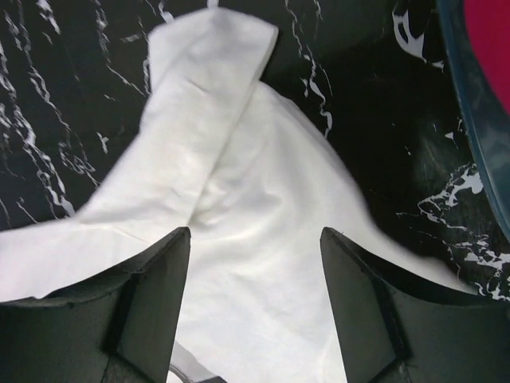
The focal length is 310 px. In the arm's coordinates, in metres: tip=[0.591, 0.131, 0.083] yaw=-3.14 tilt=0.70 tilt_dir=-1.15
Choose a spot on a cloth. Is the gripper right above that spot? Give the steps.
Cloth: at (225, 161)
Spot straight below the gripper: (289, 200)
Error right in the image: about -0.045 m
Error up in the image: about 0.025 m
Image right, in the arm's axes = (cos(yaw), sin(yaw)) = (cos(-3.14), sin(-3.14)) = (-1.000, -0.002)
Image up, in the arm's axes = (-sin(yaw), cos(yaw)) = (0.002, -1.000)
Move = error right * image right + error up * image up = -0.045 * (-1.000, -0.002) + 0.025 * (0.002, -1.000) = (0.045, -0.025) m
Goal = tip + move = (0.591, 0.131) + (0.045, -0.025) = (0.636, 0.106) m
Length of the move = sqrt(0.045^2 + (-0.025)^2) = 0.051 m
Lined up (within 0.02 m)? 0.051 >= 0.02, so no
